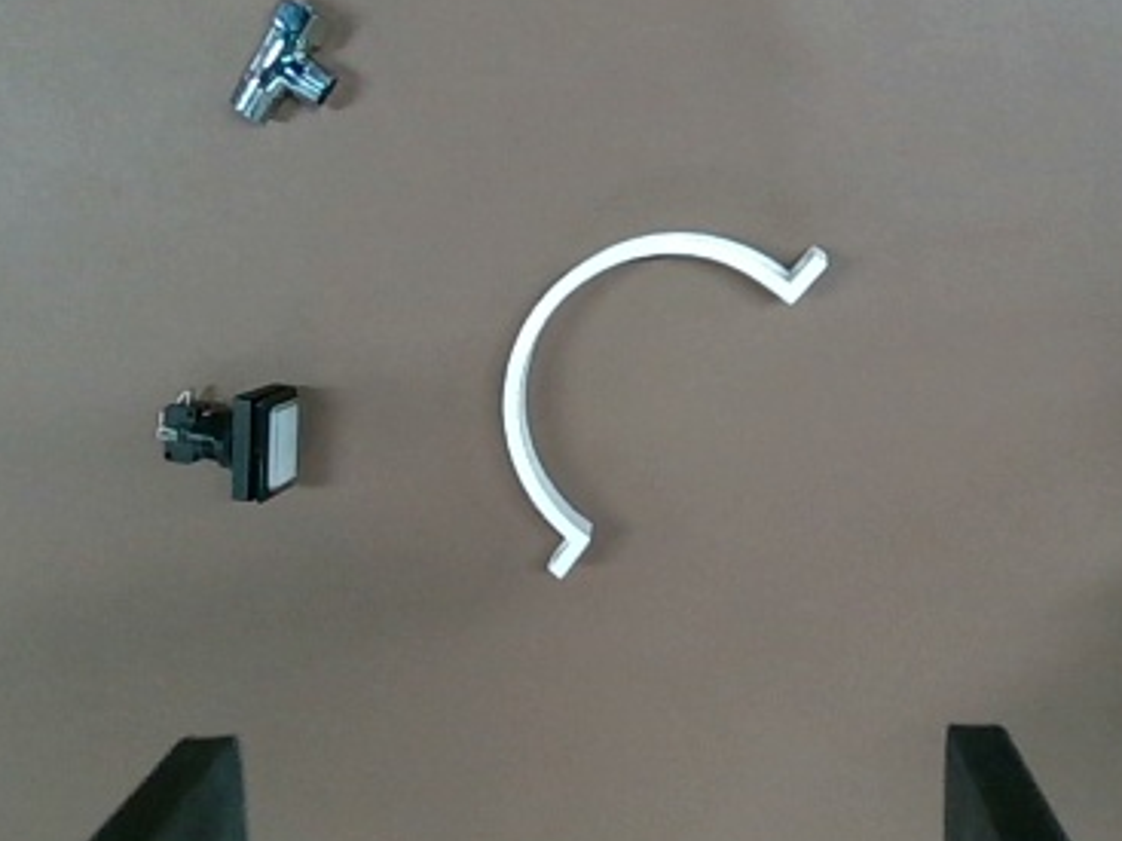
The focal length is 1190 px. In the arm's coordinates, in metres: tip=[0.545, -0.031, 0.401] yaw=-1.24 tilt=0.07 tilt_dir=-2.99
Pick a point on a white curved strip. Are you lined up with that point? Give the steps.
White curved strip: at (661, 246)
Going straight down, the gripper lands at: (665, 303)
Offset right in the image ≈ -0.001 m
Offset up in the image ≈ 0.028 m
Image right, in the arm's axes = (cos(yaw), sin(yaw)) = (cos(-1.24), sin(-1.24)) = (0.325, -0.946)
Image up, in the arm's axes = (-sin(yaw), cos(yaw)) = (0.946, 0.325)
Move = offset right * image right + offset up * image up = -0.001 * (0.325, -0.946) + 0.028 * (0.946, 0.325) = (0.026, 0.010) m
New position = tip + move = (0.545, -0.031) + (0.026, 0.010) = (0.571, -0.021) m
Distance to move = sqrt(0.026^2 + 0.010^2) = 0.028 m
Lined up (within 0.02 m)? 0.028 >= 0.02, so no
